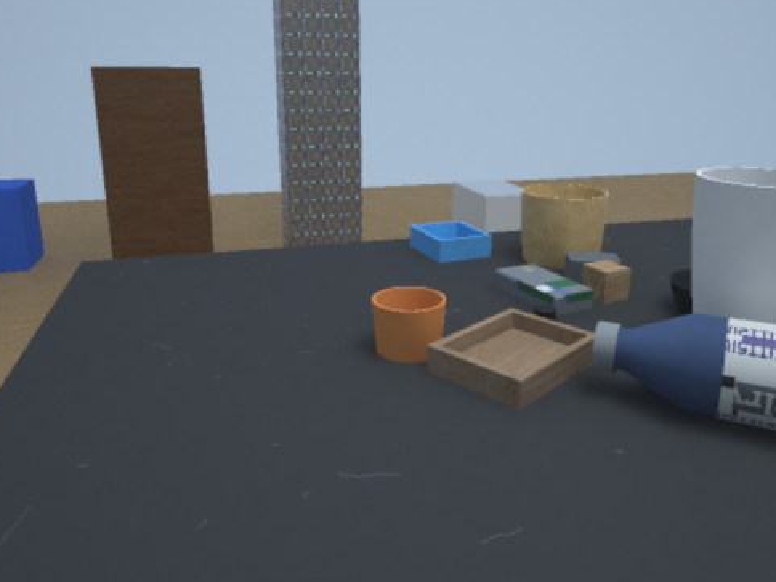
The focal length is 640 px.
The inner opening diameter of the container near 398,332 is 49 mm.
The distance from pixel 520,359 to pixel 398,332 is 85 mm.
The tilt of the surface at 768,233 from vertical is 4°.
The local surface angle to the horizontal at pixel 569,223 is 87°.
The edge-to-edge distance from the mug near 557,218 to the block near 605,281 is 61 mm.
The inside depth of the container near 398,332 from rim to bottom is 36 mm.
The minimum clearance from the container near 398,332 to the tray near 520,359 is 9 mm.
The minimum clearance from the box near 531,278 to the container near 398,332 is 110 mm.
